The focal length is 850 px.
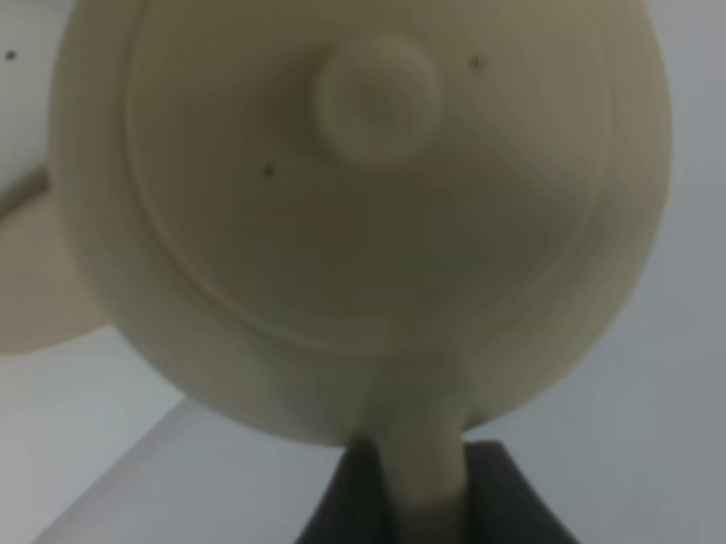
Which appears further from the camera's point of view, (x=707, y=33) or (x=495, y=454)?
(x=707, y=33)

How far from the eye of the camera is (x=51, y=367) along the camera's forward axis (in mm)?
355

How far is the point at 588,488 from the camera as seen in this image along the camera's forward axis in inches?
18.90

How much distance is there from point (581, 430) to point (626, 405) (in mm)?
29

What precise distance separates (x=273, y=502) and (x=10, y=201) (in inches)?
13.22

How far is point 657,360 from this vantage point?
0.47 metres

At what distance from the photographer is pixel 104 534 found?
22.43 inches

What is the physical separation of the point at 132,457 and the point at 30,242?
1.007ft

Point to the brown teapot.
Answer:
(362,167)

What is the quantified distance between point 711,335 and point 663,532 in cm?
10.9

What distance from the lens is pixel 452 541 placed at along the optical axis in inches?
3.96

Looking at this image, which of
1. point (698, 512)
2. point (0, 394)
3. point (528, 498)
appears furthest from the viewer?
point (698, 512)

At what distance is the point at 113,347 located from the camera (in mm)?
380

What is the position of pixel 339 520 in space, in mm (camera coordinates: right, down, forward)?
(-3, 27, 95)

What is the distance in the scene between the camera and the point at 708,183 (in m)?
0.46

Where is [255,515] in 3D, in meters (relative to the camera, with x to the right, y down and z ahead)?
(-0.067, 0.153, 0.543)

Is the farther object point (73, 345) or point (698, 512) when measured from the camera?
point (698, 512)

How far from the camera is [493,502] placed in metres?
0.10
